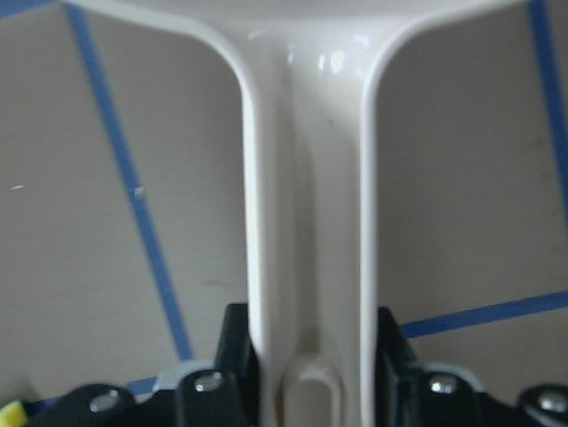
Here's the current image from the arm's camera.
(1) Need the farther of the spot at (92, 164) and the spot at (274, 75) from the camera.
Solution: The spot at (92, 164).
(2) distance from camera to the spot at (426, 399)? Measure in mm. A rough figure will do.
Solution: 103 mm.
(3) what is the distance from camera to the spot at (460, 166) minus the distance to the spot at (194, 406)
Measure in mm. A rough figure will do.
Solution: 241 mm.
(4) How far off is the spot at (526, 378) from whoever took this picture? Measure in mm. A rough figure will do.
Solution: 351 mm.
(5) Estimate the camera's range to the spot at (22, 199). Measure in mm. A rough figure will do.
Solution: 357 mm.
